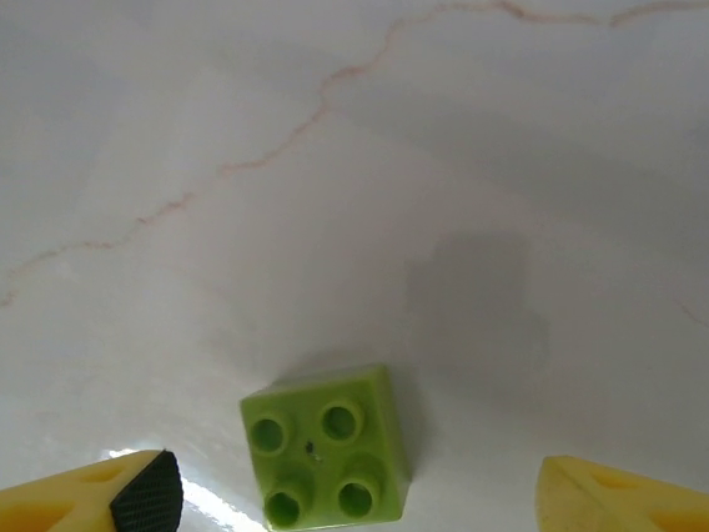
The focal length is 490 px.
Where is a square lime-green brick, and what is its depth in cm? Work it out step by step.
Pixel: (322, 433)
Opposite edges: (312, 379), (343, 524)
Size in the image = sqrt((343 - 312)^2 + (524 - 379)^2) = 148 px
Actual size ≈ 3.2 cm
Depth = focal length * actual size / size in the image = 490 * 3.2 / 148 = 10.6 cm
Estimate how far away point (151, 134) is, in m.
0.135
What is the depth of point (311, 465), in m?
0.108
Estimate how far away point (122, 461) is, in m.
0.085
